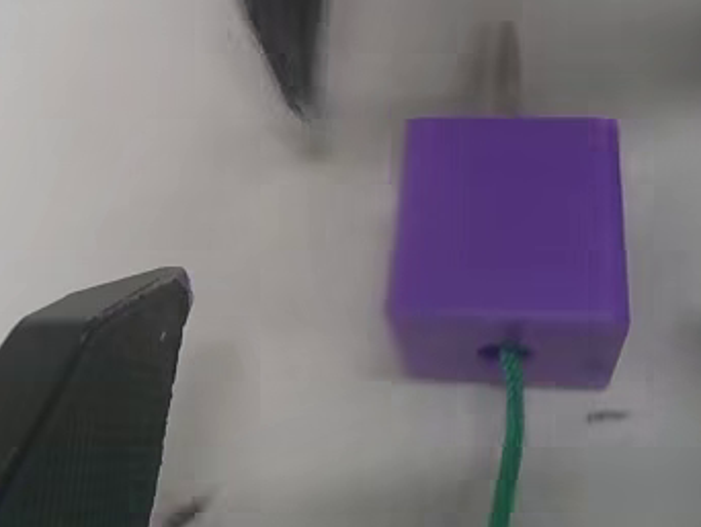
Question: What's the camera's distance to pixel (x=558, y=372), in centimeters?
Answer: Approximately 10.4cm

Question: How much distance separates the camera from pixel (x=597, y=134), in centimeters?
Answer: Approximately 10.1cm

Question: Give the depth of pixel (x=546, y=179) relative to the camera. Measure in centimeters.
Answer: Approximately 10.0cm

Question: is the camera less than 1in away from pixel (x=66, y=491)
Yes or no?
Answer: No

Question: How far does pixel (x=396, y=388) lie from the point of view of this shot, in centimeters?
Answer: Approximately 11.5cm

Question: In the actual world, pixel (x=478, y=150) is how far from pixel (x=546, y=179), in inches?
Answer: Approximately 0.4in

